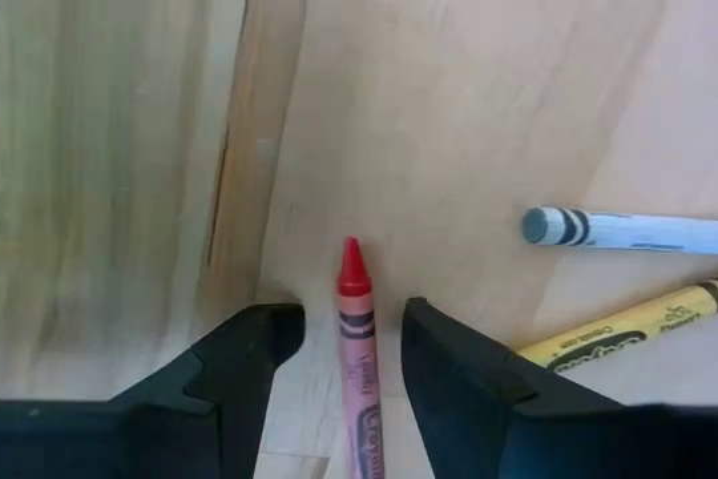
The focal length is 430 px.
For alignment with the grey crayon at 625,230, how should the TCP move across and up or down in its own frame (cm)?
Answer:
6 cm right; 3 cm up
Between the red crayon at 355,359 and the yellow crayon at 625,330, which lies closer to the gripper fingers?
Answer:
the red crayon
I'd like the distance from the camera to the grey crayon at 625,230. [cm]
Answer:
9 cm
